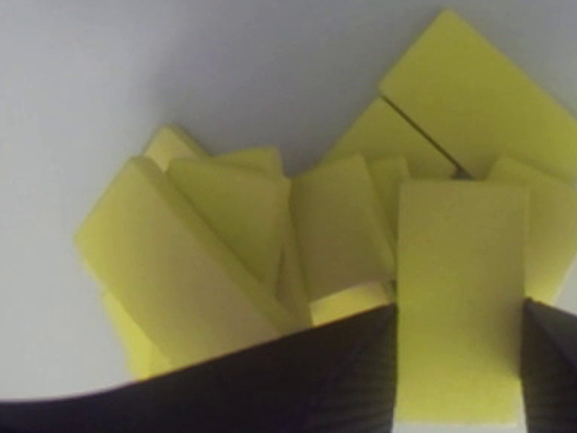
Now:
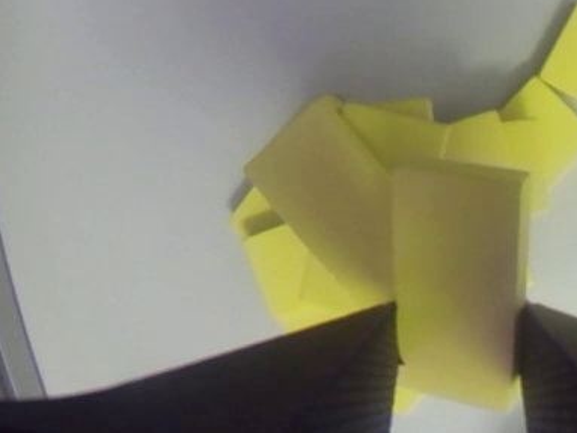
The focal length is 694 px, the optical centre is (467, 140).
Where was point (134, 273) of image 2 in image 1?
[11, 308]
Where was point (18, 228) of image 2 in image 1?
out of view
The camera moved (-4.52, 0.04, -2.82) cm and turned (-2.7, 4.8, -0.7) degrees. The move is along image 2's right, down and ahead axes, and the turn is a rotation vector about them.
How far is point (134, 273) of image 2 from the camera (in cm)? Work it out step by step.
In image 1: (11, 308)
Lens distortion: too large to triangulate
Depth ≈ 17.4 cm
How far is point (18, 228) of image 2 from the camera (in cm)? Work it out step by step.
In image 1: out of view, so can't triangulate
Depth ≈ 17.5 cm
